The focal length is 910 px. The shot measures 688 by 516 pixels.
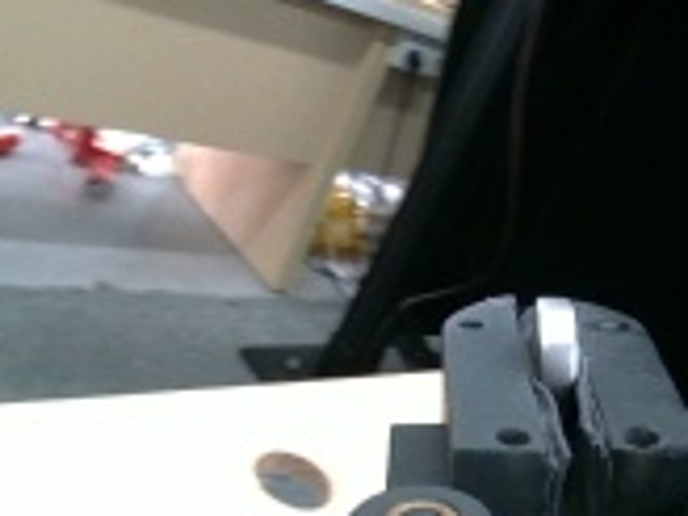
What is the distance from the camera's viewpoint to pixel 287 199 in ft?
7.14

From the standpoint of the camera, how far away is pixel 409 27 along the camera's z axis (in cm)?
193.8

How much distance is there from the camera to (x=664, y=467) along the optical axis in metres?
0.08

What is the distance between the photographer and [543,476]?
0.08 meters

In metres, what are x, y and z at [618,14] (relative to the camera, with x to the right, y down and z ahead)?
(0.453, -0.398, 1.478)

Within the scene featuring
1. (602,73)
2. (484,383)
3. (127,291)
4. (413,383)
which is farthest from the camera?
(127,291)

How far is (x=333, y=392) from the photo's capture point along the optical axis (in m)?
0.62

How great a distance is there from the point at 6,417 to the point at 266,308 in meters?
1.62

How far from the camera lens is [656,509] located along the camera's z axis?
7.7 cm

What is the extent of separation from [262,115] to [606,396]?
1873mm

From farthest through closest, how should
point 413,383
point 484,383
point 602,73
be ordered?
1. point 602,73
2. point 413,383
3. point 484,383

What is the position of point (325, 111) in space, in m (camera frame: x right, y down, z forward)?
(-0.031, -0.309, 1.993)

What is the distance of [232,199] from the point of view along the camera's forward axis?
2.34m

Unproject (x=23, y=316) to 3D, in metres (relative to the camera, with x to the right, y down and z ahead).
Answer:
(-0.573, 0.111, 1.729)

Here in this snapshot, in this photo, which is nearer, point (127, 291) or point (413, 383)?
point (413, 383)

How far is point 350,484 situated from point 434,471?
47.1 centimetres

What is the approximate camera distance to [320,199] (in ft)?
6.90

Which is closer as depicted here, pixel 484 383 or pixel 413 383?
pixel 484 383

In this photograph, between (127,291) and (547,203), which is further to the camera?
(127,291)

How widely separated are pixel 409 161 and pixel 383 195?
67.9cm

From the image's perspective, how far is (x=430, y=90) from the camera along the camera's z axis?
2.07m

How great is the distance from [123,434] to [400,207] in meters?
1.22

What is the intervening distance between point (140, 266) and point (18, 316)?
37.1 cm
